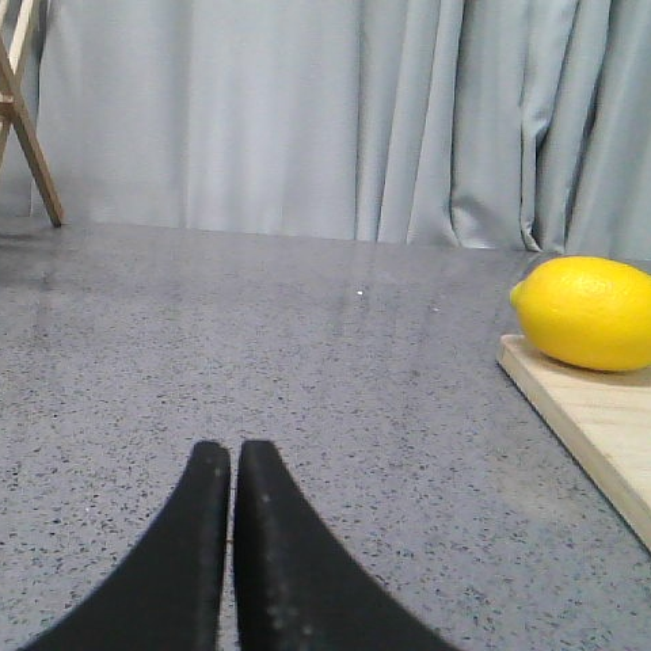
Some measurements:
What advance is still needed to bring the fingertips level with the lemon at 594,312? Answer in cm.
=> 24.2cm
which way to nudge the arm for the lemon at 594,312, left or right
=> right
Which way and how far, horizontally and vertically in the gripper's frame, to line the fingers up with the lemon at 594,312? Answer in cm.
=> right 20.0cm, down 6.4cm
